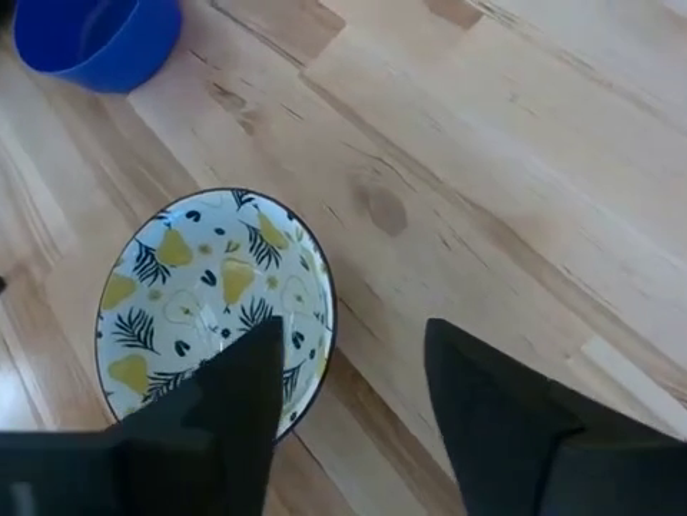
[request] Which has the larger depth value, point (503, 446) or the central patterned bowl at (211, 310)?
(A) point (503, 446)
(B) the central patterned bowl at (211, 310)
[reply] (B) the central patterned bowl at (211, 310)
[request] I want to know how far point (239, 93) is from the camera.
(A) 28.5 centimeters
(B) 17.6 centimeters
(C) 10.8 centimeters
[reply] (A) 28.5 centimeters
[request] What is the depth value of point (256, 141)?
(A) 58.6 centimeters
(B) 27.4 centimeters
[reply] (B) 27.4 centimeters
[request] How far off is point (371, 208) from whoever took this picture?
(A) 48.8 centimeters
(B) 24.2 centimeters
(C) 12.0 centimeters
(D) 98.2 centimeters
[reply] (B) 24.2 centimeters
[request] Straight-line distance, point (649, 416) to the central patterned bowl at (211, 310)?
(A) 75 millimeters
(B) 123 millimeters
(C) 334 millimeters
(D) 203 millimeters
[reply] (D) 203 millimeters
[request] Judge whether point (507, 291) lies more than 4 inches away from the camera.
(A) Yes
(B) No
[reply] (A) Yes
